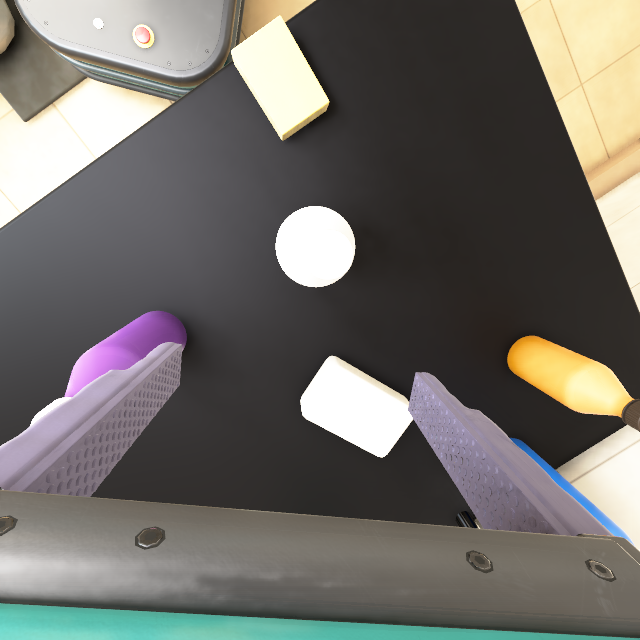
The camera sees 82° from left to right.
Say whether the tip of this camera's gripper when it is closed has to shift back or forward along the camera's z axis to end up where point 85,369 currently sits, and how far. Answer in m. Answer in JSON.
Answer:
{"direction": "forward", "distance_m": 0.082}

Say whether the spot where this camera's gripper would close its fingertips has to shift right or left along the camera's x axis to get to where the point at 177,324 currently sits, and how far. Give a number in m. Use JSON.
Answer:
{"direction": "left", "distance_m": 0.156}

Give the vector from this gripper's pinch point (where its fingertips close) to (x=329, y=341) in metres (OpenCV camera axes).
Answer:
(0.024, -0.005, 0.272)

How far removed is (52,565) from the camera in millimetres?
55

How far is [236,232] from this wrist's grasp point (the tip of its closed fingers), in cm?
27.8

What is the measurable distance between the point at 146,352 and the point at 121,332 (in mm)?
40

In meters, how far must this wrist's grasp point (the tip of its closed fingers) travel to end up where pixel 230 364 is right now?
0.285

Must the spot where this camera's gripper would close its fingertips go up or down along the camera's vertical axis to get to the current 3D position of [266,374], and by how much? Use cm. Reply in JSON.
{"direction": "down", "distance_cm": 3.8}

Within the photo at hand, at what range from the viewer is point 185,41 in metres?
0.882

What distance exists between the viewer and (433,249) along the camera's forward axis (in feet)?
1.516

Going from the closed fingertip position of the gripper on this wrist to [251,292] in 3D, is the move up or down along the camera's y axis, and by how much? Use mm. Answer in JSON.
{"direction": "up", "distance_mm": 66}

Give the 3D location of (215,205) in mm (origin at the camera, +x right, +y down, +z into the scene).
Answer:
(-120, -131, 422)

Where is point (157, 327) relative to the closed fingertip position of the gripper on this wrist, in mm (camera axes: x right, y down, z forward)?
(-160, -25, 182)

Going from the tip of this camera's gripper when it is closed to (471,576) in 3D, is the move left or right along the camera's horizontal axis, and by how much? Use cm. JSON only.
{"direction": "right", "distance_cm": 3.8}

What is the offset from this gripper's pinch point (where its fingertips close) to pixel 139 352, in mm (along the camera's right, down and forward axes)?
(-147, -4, 118)

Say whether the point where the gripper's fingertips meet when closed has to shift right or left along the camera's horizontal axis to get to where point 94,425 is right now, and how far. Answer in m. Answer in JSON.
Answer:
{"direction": "left", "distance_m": 0.057}

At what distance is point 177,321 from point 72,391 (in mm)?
177

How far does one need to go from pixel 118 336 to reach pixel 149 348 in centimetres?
2.9

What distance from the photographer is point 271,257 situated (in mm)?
443

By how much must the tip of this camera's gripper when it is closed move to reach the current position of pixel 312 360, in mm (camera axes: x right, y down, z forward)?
(2, 20, 276)
